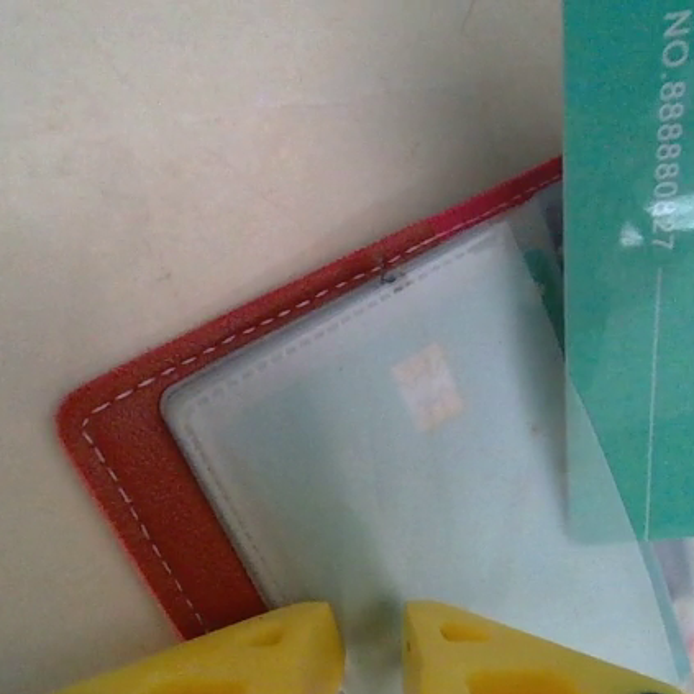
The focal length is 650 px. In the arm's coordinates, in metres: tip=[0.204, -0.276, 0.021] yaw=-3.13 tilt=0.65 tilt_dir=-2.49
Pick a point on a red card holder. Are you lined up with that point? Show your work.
Red card holder: pixel (120, 443)
Going straight down, the gripper lands at: (357, 631)
Gap right in the picture ≈ -0.032 m
Gap up in the picture ≈ 0.029 m
Picture right, in the arm's axes = (cos(yaw), sin(yaw)) = (cos(-3.13), sin(-3.13)) = (-1.000, -0.012)
Picture up, in the arm's axes = (-sin(yaw), cos(yaw)) = (0.012, -1.000)
Move = gap right × picture right + gap up × picture up = -0.032 × (-1.000, -0.012) + 0.029 × (0.012, -1.000) = (0.032, -0.029) m
Target = tip + move = (0.204, -0.276) + (0.032, -0.029) = (0.236, -0.305) m
Distance to move = √(0.032² + (-0.029)²) = 0.043 m
Lined up (within 0.02 m)? 0.043 ≥ 0.02, so no
